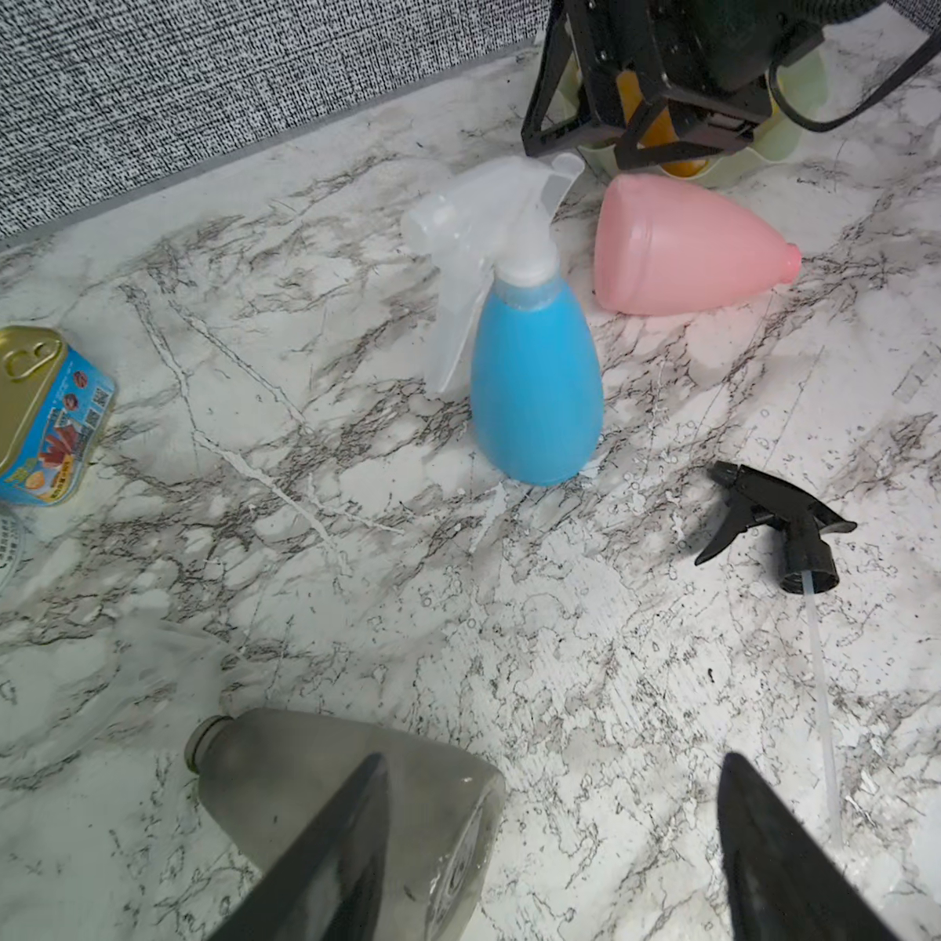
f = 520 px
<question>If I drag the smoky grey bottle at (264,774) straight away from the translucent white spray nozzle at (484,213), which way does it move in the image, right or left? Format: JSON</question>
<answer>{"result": "left"}</answer>
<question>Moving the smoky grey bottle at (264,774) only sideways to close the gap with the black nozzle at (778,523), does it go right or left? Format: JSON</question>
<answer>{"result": "right"}</answer>
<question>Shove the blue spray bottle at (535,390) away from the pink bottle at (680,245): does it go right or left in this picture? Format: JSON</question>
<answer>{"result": "left"}</answer>
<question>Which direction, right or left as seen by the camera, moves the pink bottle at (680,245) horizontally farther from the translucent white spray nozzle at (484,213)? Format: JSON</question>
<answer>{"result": "right"}</answer>
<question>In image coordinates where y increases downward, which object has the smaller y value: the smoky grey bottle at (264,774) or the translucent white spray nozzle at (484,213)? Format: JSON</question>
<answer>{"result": "the translucent white spray nozzle"}</answer>
